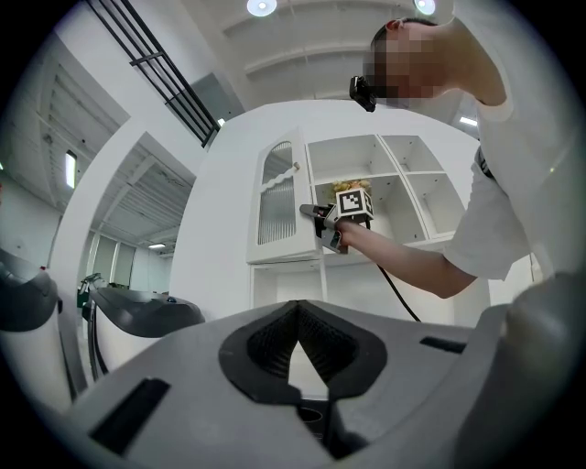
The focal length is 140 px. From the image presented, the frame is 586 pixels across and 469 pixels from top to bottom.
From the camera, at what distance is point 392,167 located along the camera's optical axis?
54.0 centimetres

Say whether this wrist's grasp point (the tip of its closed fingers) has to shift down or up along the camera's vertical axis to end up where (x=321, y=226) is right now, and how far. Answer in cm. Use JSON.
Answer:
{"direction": "up", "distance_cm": 7.0}

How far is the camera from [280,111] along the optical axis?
1.466 m

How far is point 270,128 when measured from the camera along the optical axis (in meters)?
1.312

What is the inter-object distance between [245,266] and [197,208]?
838 millimetres

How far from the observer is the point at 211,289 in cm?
79.7

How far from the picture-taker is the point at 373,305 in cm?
56.6

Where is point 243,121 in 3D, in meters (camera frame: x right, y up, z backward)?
(-0.753, 1.651, -1.657)

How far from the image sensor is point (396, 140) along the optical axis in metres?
0.614

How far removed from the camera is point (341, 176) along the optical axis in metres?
0.845

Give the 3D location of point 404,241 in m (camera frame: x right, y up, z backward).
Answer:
(0.512, -0.041, -0.544)

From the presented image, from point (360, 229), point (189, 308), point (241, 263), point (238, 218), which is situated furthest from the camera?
point (238, 218)

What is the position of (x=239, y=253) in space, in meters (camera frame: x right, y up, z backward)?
(-0.342, -0.130, -0.830)

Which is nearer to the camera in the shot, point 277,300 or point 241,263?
point 277,300

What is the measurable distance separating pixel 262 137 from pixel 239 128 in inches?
26.35

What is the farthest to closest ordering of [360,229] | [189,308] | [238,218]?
[238,218]
[189,308]
[360,229]

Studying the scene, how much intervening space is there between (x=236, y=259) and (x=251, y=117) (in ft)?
6.689

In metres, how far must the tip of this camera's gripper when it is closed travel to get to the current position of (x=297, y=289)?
0.622

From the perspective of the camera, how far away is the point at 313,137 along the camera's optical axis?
1.058 metres

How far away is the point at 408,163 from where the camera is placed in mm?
727

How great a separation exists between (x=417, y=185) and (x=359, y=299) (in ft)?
2.120

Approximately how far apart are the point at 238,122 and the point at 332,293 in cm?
247.6

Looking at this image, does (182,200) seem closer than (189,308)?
No

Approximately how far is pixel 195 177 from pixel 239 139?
2.282ft

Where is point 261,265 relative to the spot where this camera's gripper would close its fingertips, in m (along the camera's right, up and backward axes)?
(-0.136, -0.075, -0.418)

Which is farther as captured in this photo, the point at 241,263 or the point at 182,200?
the point at 182,200

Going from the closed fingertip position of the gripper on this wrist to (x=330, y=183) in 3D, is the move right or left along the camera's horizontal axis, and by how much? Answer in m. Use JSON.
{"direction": "right", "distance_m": 0.152}
